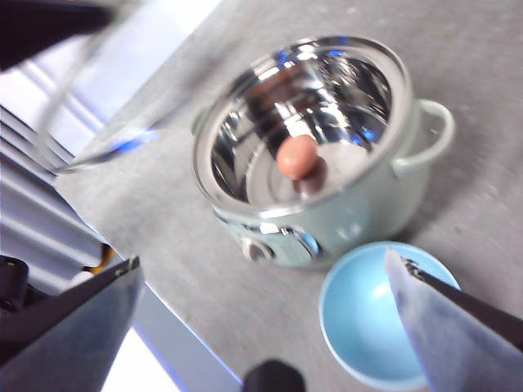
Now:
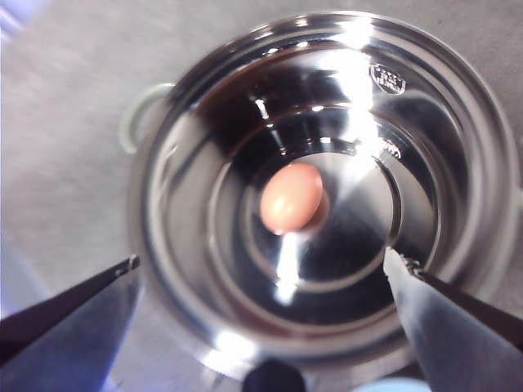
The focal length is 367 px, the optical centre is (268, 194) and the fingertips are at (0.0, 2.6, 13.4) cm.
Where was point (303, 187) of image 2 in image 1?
[301, 148]
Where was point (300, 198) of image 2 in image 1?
[299, 154]
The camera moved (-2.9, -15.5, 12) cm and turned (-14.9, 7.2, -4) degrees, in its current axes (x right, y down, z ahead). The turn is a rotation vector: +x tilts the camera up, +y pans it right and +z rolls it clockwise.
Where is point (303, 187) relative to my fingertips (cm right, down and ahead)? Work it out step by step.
In image 1: (301, 148)
Lens distortion: small
Without the rotation = (301, 148) rotated by (14.9, -7.2, 4) degrees = (262, 47)
Parallax in y = 47 - 187 = -140 px
Pixels from centre = 47 - 194 = -147 px
Depth = (focal length × move down - pixels from centre × move ahead) / parallax = (367 × (-15.5) - (-147) × 12) / (-140) = (-5688.5 - (-1764)) / (-140) = -3924.5 / (-140) = 28.0 cm
Right of the camera = (x - centre x) × depth / focal length = (303 - 268) × 28.0 / 367 = 2.7 cm
Down from the camera = (y - centre y) × depth / focal length = (187 - 194) × 28.0 / 367 = -0.5 cm
From the fingertips = (right, down, depth) - fingertips = (2.7, -0.5, 28.0) - (0.0, 2.6, 13.4) = (2.7, -3.1, 14.6) cm
Between the fingers? no
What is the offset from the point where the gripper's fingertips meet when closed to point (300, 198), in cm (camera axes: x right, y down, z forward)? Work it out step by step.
In image 1: (299, 154)
Lens distortion: small
Without the rotation = (299, 154) rotated by (14.9, -7.2, 4) degrees = (259, 53)
Parallax in y = 53 - 198 = -145 px
Pixels from centre = 53 - 194 = -141 px
Depth = (focal length × move down - pixels from centre × move ahead) / parallax = (367 × (-15.5) - (-141) × 12) / (-145) = (-5688.5 - (-1692)) / (-145) = -3996.5 / (-145) = 27.6 cm
Right of the camera = (x - centre x) × depth / focal length = (300 - 268) × 27.6 / 367 = 2.4 cm
Down from the camera = (y - centre y) × depth / focal length = (198 - 194) × 27.6 / 367 = 0.3 cm
From the fingertips = (right, down, depth) - fingertips = (2.4, 0.3, 27.6) - (0.0, 2.6, 13.4) = (2.4, -2.3, 14.2) cm
Between the fingers? no
